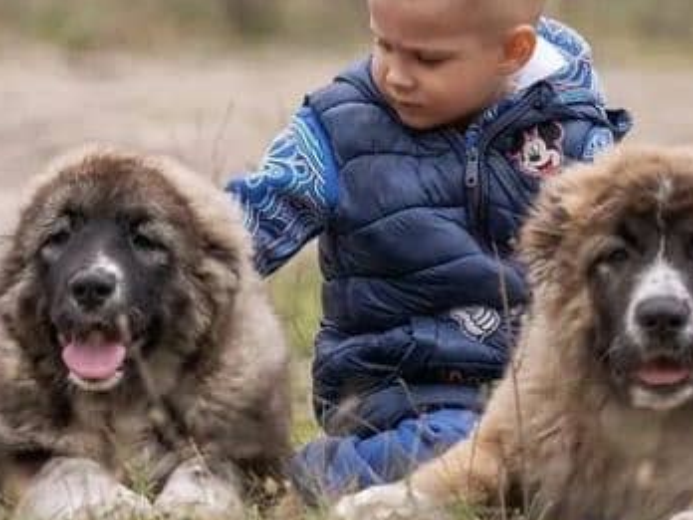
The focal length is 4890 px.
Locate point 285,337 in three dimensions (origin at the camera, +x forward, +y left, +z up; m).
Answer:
(13.78, 0.17, -0.22)

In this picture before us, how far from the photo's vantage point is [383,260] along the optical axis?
14.1 metres

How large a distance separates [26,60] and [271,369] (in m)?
25.5

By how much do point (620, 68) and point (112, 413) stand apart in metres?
28.9

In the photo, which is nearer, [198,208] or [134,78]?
[198,208]

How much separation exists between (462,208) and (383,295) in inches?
13.5

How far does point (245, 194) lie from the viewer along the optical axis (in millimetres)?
14063

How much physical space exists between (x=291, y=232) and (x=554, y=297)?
198 cm

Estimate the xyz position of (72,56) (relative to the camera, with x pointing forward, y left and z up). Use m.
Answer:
(39.47, 2.21, 1.64)

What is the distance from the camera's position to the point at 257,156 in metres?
27.2

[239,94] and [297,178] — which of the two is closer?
[297,178]

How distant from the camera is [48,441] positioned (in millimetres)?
12861

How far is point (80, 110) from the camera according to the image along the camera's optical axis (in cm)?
3284

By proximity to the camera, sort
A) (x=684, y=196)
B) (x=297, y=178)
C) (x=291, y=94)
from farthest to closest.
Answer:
(x=291, y=94), (x=297, y=178), (x=684, y=196)

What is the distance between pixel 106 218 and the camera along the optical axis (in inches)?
506

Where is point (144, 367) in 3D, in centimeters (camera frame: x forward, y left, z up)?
(1250, 52, -27)

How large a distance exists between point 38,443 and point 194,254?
25.7 inches

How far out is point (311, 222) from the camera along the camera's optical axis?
46.9 feet

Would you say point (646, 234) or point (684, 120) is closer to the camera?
point (646, 234)

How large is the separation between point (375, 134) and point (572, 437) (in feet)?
7.03

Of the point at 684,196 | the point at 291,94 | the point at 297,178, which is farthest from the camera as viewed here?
the point at 291,94

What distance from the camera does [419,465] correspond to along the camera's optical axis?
1313 cm

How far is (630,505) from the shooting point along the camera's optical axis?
40.1 ft
